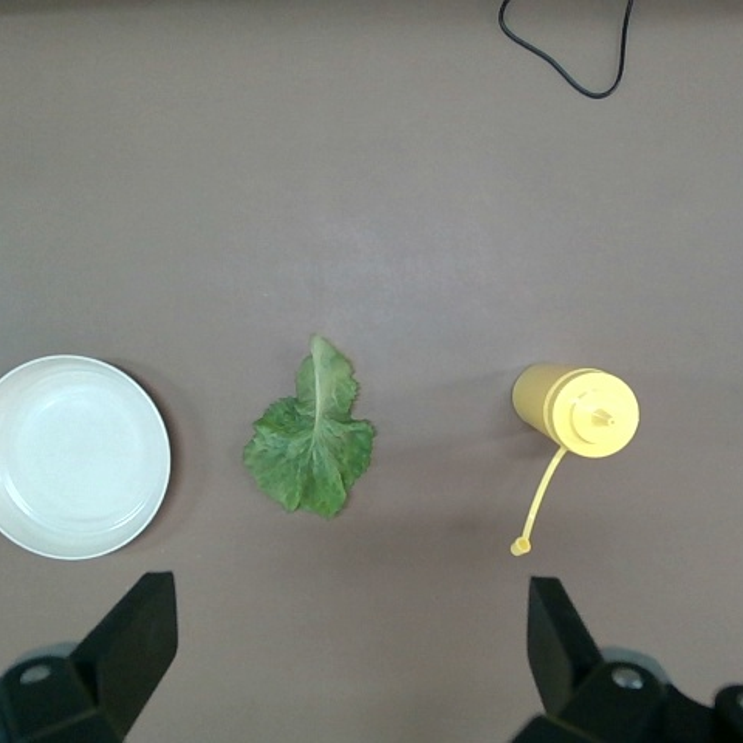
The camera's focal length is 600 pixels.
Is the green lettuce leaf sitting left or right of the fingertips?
My answer: left.
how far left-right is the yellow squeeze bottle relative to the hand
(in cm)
My estimate is 14.4 centimeters right.
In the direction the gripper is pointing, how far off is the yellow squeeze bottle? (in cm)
The yellow squeeze bottle: 25.4 centimeters.
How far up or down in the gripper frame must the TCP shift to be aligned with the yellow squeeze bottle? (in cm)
I'd say 0.6 centimeters up.
